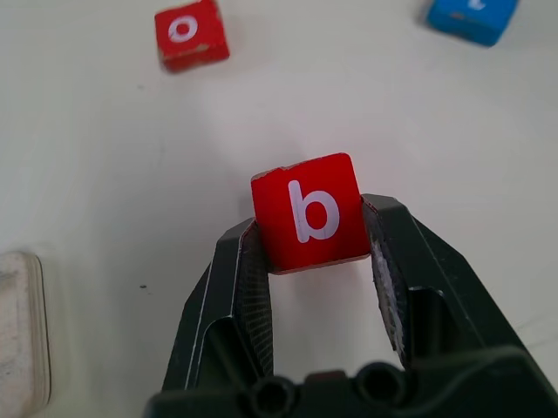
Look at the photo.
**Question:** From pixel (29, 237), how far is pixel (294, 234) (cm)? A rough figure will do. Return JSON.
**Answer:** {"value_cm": 11}

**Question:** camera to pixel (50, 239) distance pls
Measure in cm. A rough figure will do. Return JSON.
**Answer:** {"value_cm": 14}

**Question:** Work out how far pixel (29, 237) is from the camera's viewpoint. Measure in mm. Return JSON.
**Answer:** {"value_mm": 140}

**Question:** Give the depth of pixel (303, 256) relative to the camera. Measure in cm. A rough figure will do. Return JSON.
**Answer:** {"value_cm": 10}

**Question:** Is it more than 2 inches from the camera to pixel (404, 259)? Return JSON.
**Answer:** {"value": true}

